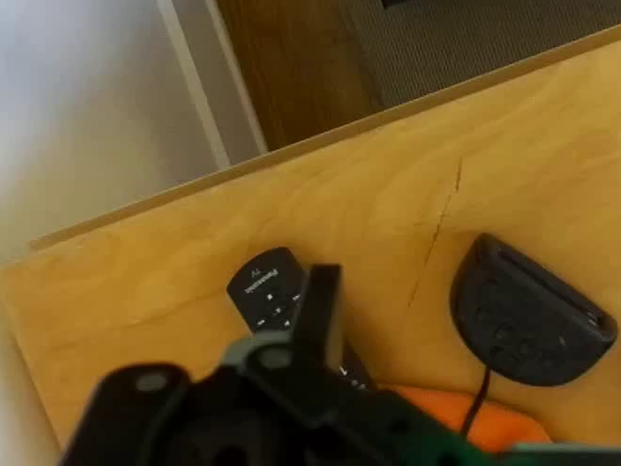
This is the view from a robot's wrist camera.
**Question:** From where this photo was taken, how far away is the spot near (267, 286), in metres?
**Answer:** Estimated at 0.441 m.

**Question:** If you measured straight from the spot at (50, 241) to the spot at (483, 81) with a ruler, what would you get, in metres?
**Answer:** About 0.324 m.

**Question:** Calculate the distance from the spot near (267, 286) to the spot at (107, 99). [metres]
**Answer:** It's about 0.411 m.

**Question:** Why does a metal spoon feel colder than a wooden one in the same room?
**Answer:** Metal conducts heat away from your hand faster than wood does.

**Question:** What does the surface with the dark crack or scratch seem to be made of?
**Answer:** Light-coloured wood

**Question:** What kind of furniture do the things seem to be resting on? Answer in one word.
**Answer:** Table

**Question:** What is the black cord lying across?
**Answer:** The black cord is lying across an orange object.

